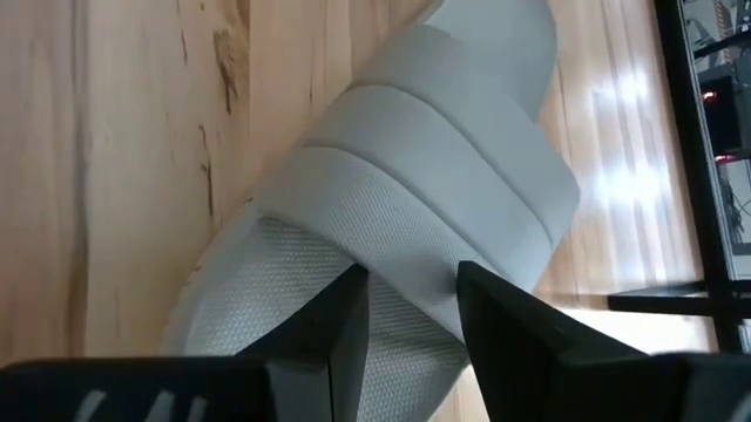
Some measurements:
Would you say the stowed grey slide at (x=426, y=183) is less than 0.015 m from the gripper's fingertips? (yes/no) No.
